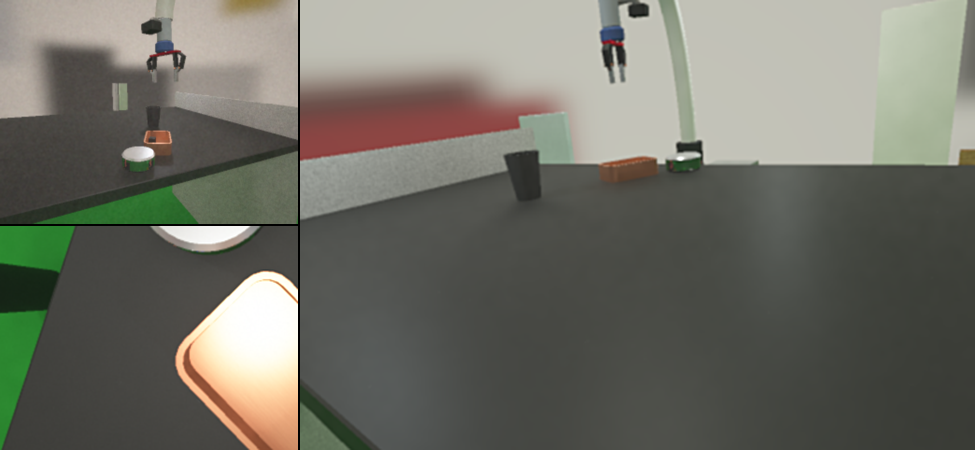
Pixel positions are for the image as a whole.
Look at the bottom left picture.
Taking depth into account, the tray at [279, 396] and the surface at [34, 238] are 97.0 cm apart.
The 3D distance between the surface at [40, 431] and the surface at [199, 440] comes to 10.6 cm.
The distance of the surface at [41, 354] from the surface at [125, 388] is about 6.0 cm.
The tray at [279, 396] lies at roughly 33.0 cm from the camera.
